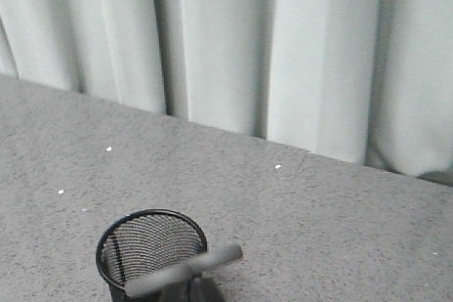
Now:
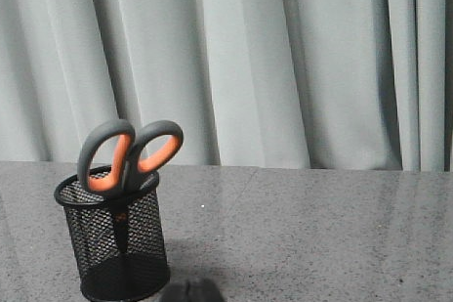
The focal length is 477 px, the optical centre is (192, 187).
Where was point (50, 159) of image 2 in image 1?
[83, 91]
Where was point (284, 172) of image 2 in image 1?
[335, 170]
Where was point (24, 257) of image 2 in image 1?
[59, 258]
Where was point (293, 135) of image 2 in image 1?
[354, 129]
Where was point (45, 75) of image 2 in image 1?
out of view
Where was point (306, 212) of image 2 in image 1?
[351, 247]
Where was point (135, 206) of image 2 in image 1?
hidden
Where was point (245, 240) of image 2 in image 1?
[284, 282]
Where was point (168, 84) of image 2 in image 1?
[223, 44]
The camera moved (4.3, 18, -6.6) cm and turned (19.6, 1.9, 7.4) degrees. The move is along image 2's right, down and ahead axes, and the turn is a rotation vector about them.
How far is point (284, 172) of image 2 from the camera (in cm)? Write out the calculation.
Match in image 1: (335, 170)
Lens distortion: small
Without the rotation = (335, 170) rotated by (-19.6, -1.9, -7.4) degrees = (331, 318)
Shift in y = 318 - 172 = 146 px
Pixels from centre = 318 - 187 = 131 px
Depth = (focal length * move down - pixels from centre * move ahead) / shift = (477 * 18 - 131 * (-6.6)) / 146 = (8586 - (-864.6)) / 146 = 9450.6 / 146 = 64.7 cm
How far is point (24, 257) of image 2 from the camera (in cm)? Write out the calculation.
Match in image 1: (59, 258)
Lens distortion: small
Without the rotation = (59, 258) rotated by (-19.6, -1.9, -7.4) degrees = (47, 464)
Shift in y = 464 - 257 = 207 px
Pixels from centre = 464 - 187 = 277 px
Depth = (focal length * move down - pixels from centre * move ahead) / shift = (477 * 18 - 277 * (-6.6)) / 207 = (8586 - (-1828.2)) / 207 = 10414.2 / 207 = 50.3 cm
